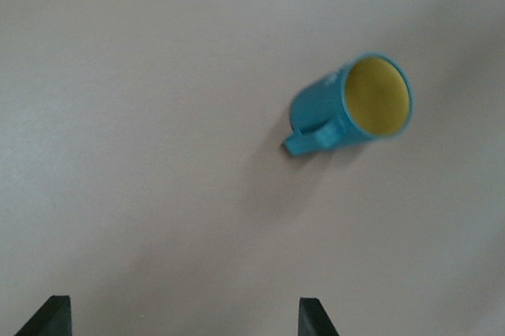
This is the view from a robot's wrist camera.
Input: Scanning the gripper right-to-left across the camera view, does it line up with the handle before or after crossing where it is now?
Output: Before
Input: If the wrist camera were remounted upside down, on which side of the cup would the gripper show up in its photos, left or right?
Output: Right
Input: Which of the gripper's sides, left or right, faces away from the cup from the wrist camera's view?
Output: Left
